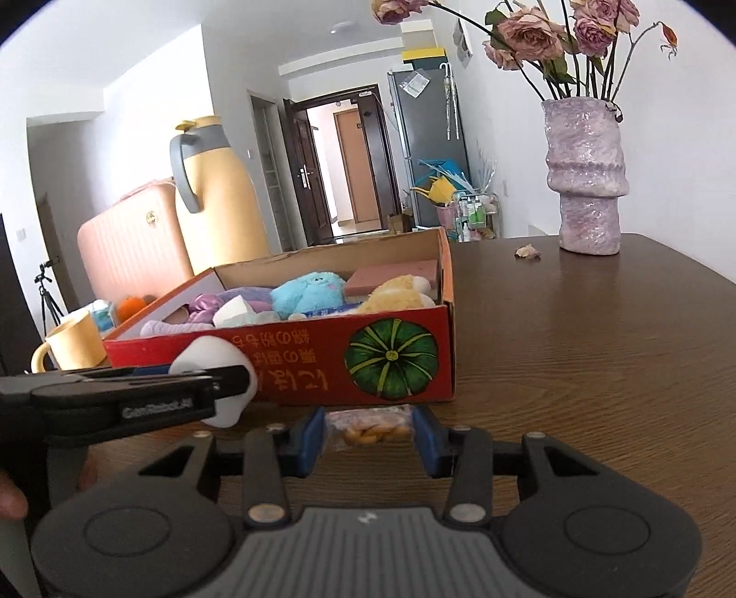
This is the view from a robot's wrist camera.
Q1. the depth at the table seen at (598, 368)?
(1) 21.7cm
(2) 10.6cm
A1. 1

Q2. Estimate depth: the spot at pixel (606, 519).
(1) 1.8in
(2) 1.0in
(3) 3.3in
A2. 1

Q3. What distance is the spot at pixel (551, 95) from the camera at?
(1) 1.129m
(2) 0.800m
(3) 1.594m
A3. 2

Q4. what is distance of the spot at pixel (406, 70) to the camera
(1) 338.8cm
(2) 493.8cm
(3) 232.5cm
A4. 3

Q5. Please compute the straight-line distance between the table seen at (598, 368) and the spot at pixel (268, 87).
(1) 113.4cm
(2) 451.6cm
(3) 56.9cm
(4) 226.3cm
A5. 2

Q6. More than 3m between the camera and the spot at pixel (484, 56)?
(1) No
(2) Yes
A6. 1

